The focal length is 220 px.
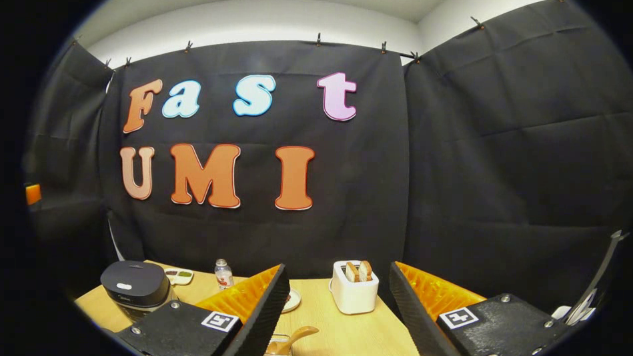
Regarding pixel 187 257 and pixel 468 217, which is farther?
pixel 187 257

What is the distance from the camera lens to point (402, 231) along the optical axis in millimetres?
976

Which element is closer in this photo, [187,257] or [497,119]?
[497,119]

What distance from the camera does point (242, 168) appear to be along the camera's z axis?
908 millimetres

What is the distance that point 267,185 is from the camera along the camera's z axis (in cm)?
92.5

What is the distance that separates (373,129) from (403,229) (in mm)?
586

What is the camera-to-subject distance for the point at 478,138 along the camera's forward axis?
0.64m

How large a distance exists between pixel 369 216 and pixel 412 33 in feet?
6.82

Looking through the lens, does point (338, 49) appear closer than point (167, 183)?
No

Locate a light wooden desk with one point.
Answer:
(341, 347)

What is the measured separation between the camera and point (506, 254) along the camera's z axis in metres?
0.46

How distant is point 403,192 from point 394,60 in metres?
0.86

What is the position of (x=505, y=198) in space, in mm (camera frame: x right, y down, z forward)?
(647, 89, 514)

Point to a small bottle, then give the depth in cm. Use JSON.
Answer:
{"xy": [223, 274], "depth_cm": 64.4}

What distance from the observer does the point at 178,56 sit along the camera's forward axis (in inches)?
32.74

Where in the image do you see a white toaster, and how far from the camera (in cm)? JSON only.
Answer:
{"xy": [355, 287], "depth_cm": 56.2}

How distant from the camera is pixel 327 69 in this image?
95.5cm

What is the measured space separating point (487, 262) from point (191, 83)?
63.56 inches

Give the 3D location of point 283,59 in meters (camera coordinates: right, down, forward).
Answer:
(-0.190, -0.692, 0.927)

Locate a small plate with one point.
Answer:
[291,300]

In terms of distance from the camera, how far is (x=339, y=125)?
0.96 metres
